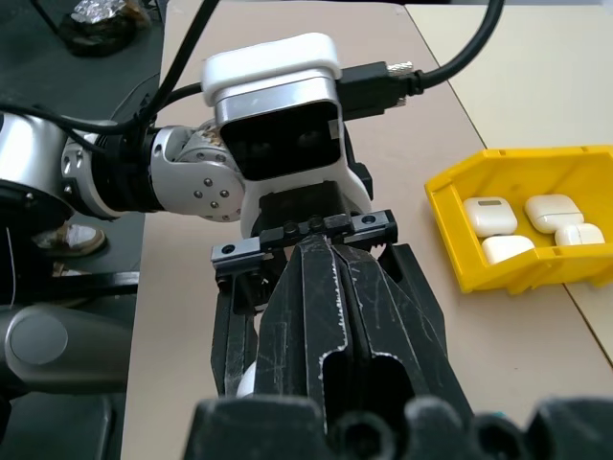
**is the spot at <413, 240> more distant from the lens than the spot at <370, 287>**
yes

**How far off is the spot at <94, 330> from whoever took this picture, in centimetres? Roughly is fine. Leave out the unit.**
45

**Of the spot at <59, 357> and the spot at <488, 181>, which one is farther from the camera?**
spot at <59, 357>

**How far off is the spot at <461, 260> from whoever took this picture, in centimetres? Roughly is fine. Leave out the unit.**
32

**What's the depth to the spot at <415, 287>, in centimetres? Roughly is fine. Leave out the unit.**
14

